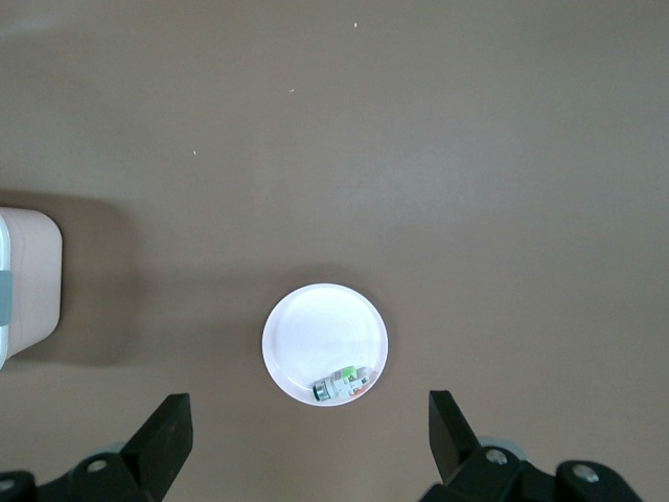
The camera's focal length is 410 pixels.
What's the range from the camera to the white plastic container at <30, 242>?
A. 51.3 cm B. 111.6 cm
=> A. 51.3 cm
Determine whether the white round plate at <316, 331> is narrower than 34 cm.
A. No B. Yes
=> B. Yes
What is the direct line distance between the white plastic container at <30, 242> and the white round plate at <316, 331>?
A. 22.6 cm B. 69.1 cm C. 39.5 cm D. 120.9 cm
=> C. 39.5 cm
